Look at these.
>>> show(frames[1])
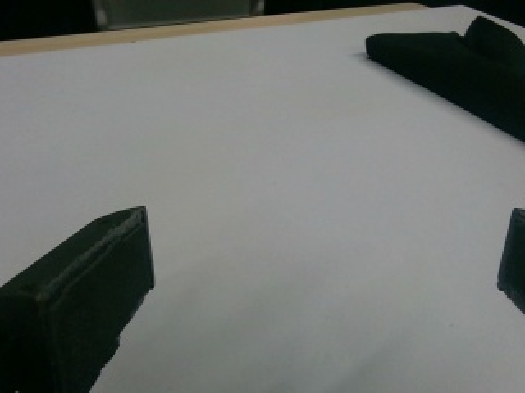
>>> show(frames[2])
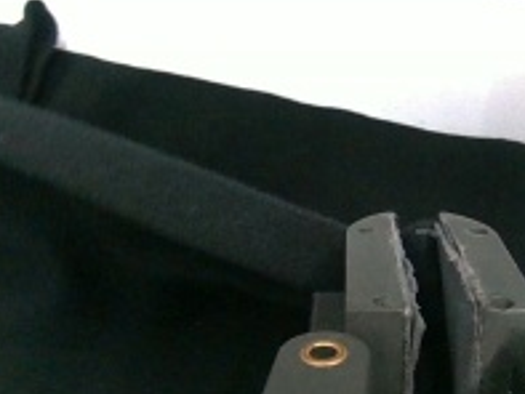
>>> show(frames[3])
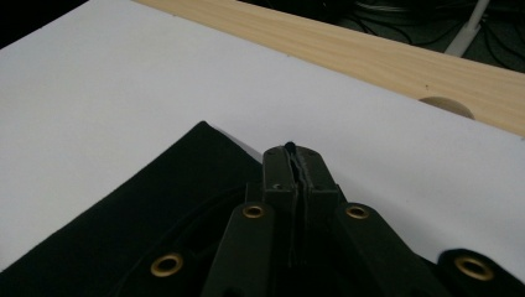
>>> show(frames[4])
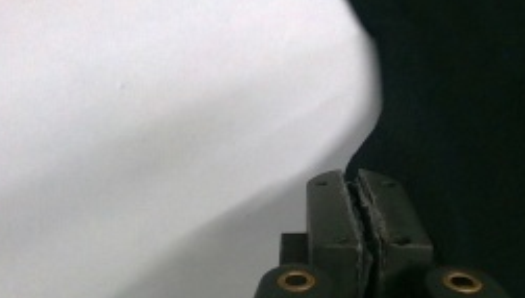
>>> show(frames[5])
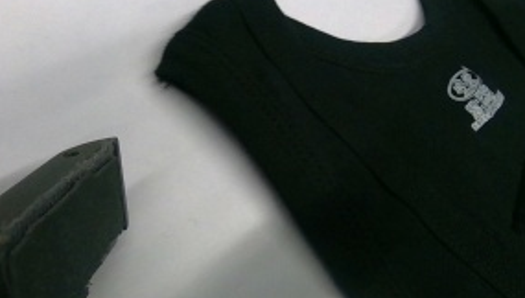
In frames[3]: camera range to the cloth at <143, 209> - 0.18m
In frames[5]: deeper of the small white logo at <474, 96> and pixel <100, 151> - the small white logo at <474, 96>
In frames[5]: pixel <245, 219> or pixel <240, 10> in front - pixel <245, 219>
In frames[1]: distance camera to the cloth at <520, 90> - 0.29m
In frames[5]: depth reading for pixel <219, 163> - 0.12m
